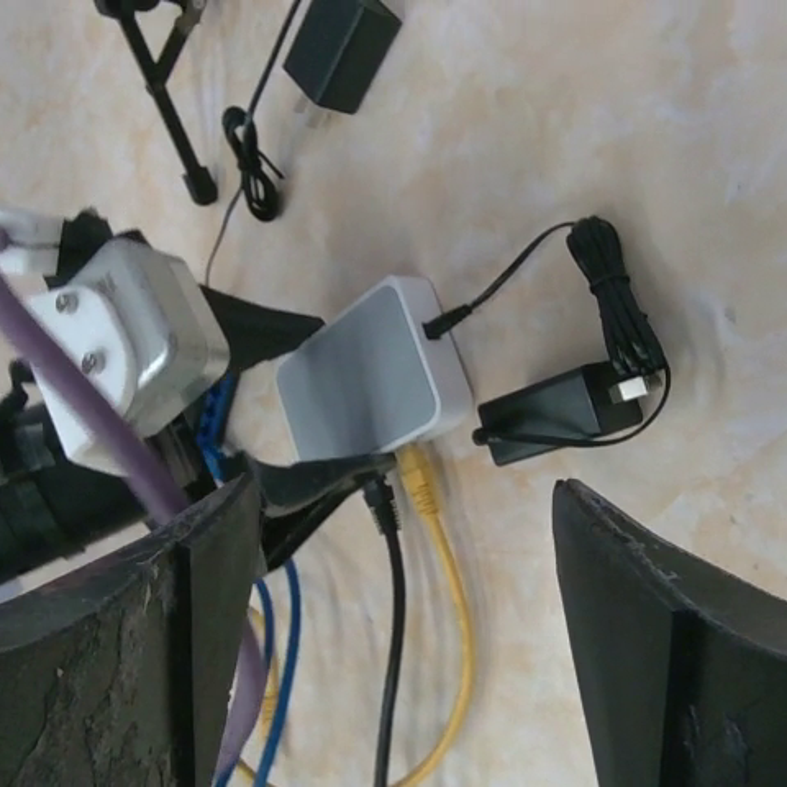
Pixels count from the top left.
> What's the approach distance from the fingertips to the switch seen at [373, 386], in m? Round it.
approximately 0.13 m
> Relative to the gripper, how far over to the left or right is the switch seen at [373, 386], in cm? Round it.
2 cm left
